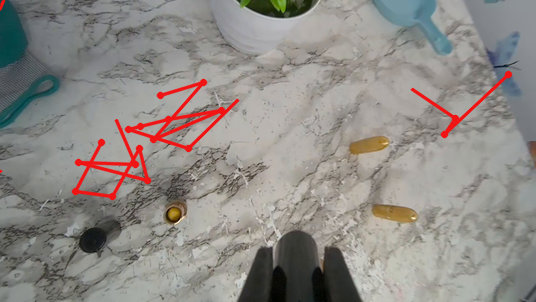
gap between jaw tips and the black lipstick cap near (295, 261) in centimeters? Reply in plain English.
Looks like 1.0 cm.

